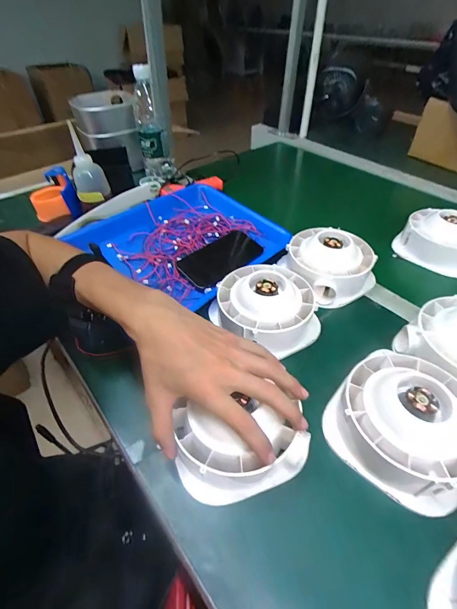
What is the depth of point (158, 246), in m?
0.527
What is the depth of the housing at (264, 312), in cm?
42.3
